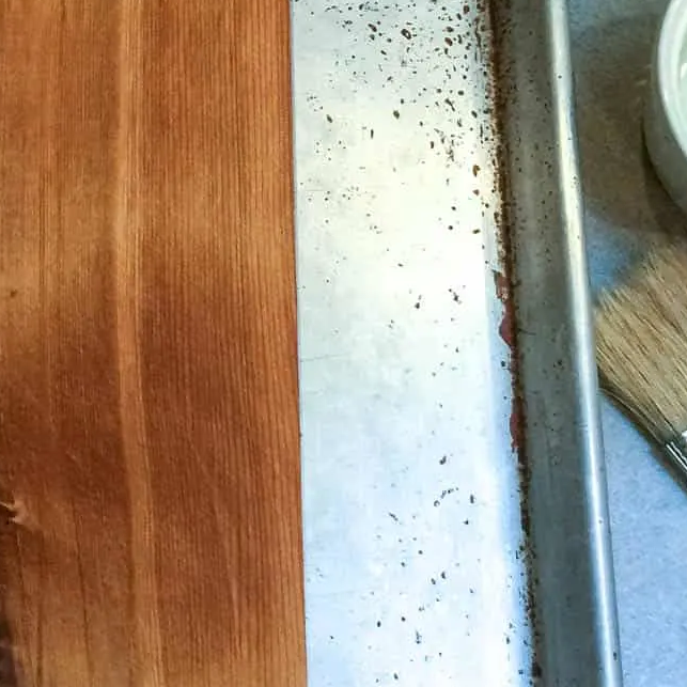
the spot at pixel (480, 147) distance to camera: 0.43 m
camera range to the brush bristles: 0.40 m
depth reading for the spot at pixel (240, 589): 0.37 m
